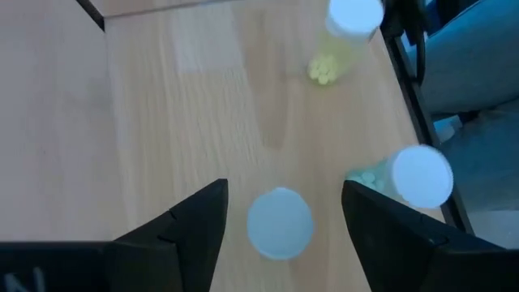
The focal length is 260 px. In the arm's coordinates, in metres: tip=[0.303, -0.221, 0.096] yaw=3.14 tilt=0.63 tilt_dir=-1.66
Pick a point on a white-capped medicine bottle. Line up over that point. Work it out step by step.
White-capped medicine bottle: pixel (280, 225)
Spot straight below the gripper: (286, 194)
Offset right in the picture: about -0.003 m
Offset up in the picture: about -0.012 m
Picture right, in the arm's axes = (cos(yaw), sin(yaw)) = (cos(3.14), sin(3.14)) = (-1.000, 0.002)
Picture up, in the arm's axes = (-sin(yaw), cos(yaw)) = (-0.002, -1.000)
Move = offset right * picture right + offset up * picture up = -0.003 * (-1.000, 0.002) + (-0.012) * (-0.002, -1.000) = (0.003, 0.012) m
Goal = tip + move = (0.303, -0.221) + (0.003, 0.012) = (0.306, -0.209) m
Distance to move = sqrt(0.003^2 + 0.012^2) = 0.012 m
Lined up to begin with (within 0.02 m)? 0.012 < 0.02, so yes
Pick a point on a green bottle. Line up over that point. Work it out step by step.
Green bottle: pixel (413, 177)
Spot straight below the gripper: (286, 194)
Offset right in the picture: about 0.053 m
Offset up in the picture: about 0.007 m
Picture right, in the arm's axes = (cos(yaw), sin(yaw)) = (cos(3.14), sin(3.14)) = (-1.000, 0.002)
Picture up, in the arm's axes = (-sin(yaw), cos(yaw)) = (-0.002, -1.000)
Move = offset right * picture right + offset up * picture up = 0.053 * (-1.000, 0.002) + 0.007 * (-0.002, -1.000) = (-0.053, -0.007) m
Goal = tip + move = (0.303, -0.221) + (-0.053, -0.007) = (0.250, -0.228) m
Distance to move = sqrt((-0.053)^2 + (-0.007)^2) = 0.053 m
Lined up to begin with (within 0.02 m)? 0.053 >= 0.02, so no
